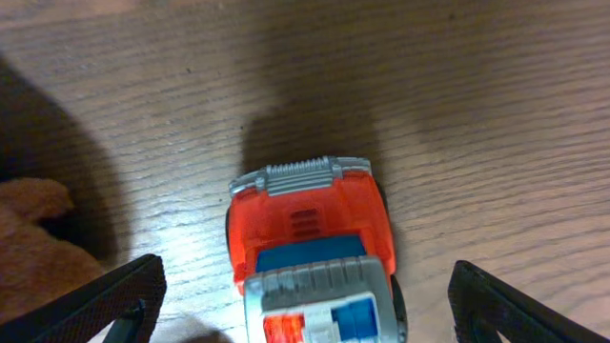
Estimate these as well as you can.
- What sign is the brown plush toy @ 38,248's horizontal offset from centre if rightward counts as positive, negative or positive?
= negative
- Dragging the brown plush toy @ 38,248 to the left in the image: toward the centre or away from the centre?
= away from the centre
